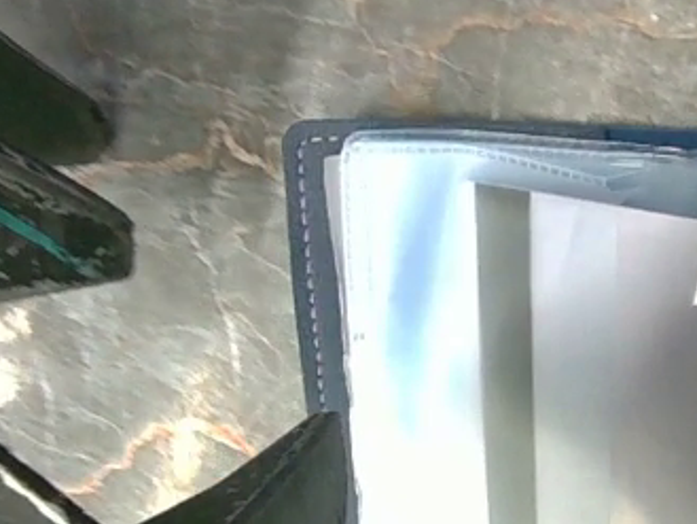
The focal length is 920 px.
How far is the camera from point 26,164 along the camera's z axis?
0.163 meters

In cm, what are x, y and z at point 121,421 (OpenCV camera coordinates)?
(-5.3, 3.9, 23.3)

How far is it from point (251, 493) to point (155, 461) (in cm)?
12.6

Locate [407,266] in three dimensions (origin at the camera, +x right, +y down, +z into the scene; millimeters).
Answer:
(11, 1, 168)

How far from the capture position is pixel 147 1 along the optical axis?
0.200m

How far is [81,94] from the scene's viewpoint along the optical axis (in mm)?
211

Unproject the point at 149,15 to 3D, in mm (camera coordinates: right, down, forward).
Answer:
(-39, -49, 201)

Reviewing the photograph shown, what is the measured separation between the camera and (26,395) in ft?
0.823

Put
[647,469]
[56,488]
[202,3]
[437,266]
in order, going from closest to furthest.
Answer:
[647,469] → [437,266] → [202,3] → [56,488]

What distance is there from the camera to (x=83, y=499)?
0.248m

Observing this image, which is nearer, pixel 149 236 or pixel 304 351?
pixel 304 351

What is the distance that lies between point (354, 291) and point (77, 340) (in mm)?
90

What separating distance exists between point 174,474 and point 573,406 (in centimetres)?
11.3

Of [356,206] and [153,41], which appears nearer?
[356,206]

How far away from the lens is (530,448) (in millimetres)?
156

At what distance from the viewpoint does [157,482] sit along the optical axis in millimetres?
230

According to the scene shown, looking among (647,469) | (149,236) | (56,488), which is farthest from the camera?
(56,488)

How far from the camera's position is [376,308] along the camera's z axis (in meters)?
0.173

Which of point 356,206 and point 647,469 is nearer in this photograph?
point 647,469

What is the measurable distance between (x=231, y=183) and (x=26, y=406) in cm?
9.6

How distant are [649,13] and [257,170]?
0.085 m

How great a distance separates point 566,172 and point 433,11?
3.8cm

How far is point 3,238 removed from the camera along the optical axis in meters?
0.166
